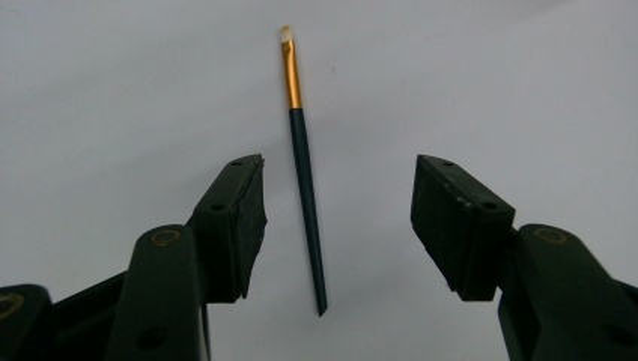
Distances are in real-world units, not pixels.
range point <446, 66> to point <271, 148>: 102 mm
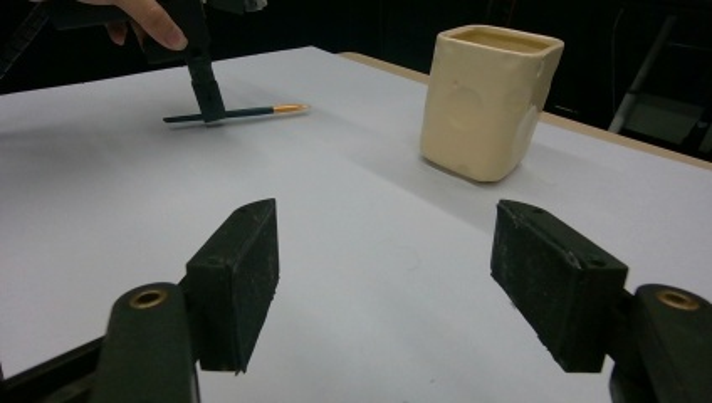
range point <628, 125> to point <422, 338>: 1673 mm
